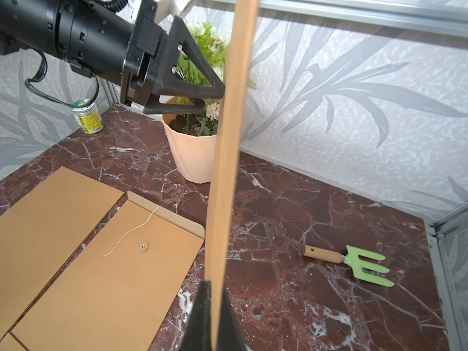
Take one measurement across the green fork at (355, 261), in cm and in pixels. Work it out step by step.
True span ≈ 19.8 cm
Edges: (302, 246), (388, 271)
Span in the image = √((388 − 302)² + (271 − 246)²) = 90 px
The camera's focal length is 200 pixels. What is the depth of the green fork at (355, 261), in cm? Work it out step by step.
Depth = focal length × true span ÷ span in the image = 200 × 19.8 ÷ 90 = 44.0 cm
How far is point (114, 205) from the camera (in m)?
0.539
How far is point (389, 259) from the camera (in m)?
0.462
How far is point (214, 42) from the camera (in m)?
0.412
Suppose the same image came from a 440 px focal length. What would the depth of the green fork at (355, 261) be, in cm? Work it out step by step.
Depth = focal length × true span ÷ span in the image = 440 × 19.8 ÷ 90 = 96.8 cm
